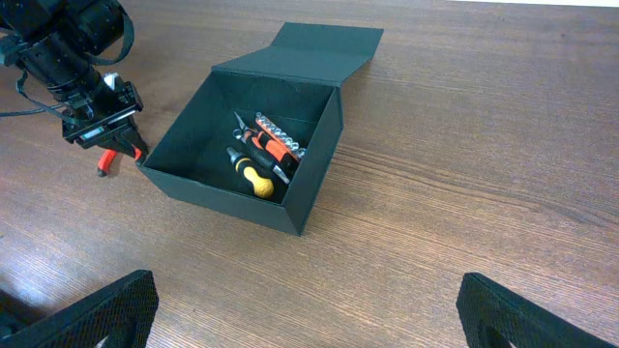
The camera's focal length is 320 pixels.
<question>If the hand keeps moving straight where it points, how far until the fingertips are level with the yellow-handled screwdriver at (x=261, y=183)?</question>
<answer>About 28.5 centimeters, forward only.</answer>
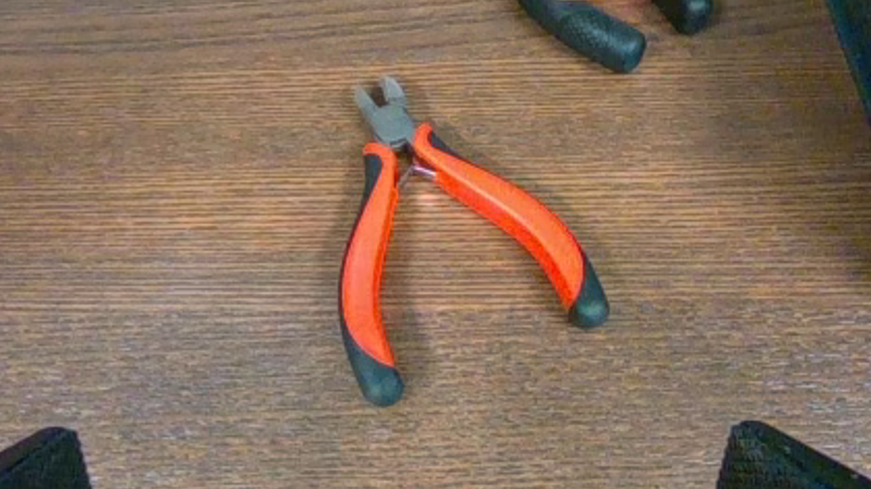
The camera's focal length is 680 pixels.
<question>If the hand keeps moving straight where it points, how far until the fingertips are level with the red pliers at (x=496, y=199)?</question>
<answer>About 11.4 centimeters, forward only.</answer>
